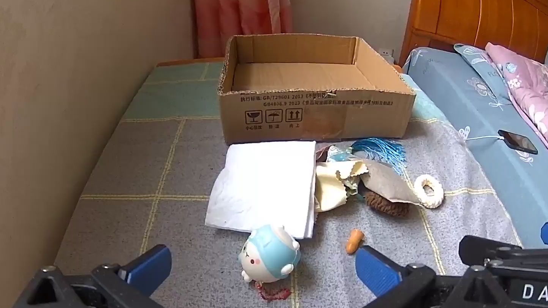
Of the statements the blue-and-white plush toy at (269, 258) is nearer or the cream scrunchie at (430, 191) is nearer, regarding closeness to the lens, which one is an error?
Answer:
the cream scrunchie is nearer
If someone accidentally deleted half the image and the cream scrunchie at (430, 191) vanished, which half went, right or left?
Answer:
right
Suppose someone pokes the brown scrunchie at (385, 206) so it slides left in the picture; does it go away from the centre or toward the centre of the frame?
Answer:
toward the centre
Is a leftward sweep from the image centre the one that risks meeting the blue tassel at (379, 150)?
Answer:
no
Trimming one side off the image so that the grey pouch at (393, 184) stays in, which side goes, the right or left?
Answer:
left
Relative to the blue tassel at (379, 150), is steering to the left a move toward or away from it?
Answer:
away from
